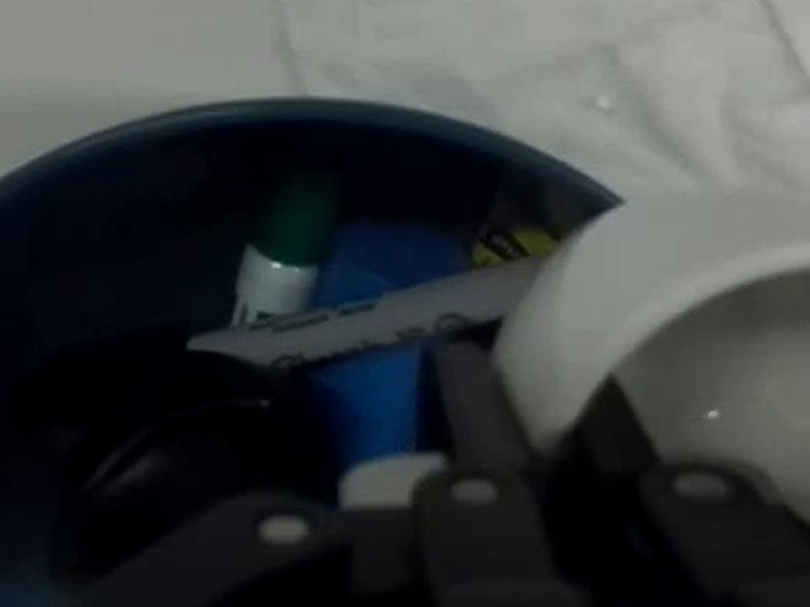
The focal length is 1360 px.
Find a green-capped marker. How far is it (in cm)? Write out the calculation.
Pixel: (278, 261)
Opposite edges: (262, 320), (309, 174)
Apparent span = √((309 - 262)² + (320 - 174)²) = 153 px
Physical span ≈ 3.2 cm
Depth = focal length × physical span / apparent span = 1360 × 3.2 / 153 = 28.4 cm
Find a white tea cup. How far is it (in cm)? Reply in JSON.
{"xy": [809, 376], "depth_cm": 19.3}
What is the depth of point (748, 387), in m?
0.20
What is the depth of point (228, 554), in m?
0.12
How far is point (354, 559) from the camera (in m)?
0.12
